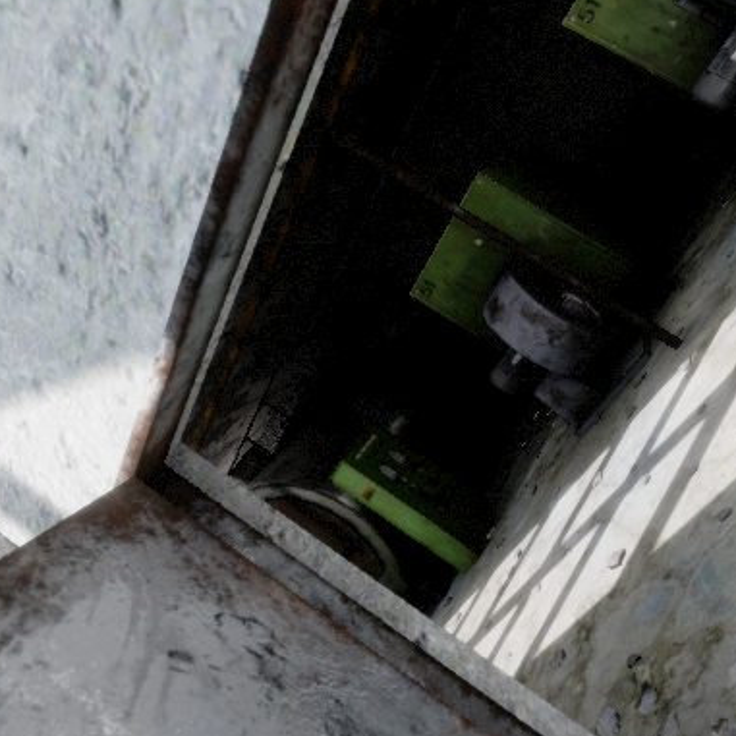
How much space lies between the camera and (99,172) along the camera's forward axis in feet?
2.82

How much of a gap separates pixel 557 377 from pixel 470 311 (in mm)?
1773

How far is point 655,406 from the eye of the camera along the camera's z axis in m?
6.05

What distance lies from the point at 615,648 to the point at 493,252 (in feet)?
19.6

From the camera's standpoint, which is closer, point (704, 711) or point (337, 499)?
point (704, 711)

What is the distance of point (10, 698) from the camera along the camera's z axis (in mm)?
670

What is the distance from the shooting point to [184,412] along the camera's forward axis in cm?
121

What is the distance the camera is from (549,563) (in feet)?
19.9

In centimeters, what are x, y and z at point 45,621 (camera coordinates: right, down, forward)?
(-41, 32, 77)

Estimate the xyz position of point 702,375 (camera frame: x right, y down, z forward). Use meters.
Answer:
(2.88, 0.08, 5.45)

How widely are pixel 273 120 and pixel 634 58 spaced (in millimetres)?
8077

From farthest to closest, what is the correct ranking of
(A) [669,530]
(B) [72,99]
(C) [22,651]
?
(A) [669,530], (B) [72,99], (C) [22,651]

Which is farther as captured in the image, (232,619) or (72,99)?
(232,619)

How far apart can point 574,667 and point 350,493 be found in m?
5.42

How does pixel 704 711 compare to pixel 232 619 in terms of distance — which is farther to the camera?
pixel 704 711

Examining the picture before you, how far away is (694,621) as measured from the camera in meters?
3.36

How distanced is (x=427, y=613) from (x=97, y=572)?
9835mm

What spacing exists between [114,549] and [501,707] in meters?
0.72

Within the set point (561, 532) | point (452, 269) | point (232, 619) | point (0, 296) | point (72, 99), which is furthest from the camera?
point (452, 269)

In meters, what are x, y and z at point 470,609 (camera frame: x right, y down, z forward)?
(1.26, 3.01, 7.68)

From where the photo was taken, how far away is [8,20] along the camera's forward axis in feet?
2.70

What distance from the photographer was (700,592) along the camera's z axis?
137 inches

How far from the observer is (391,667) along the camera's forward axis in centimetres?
100
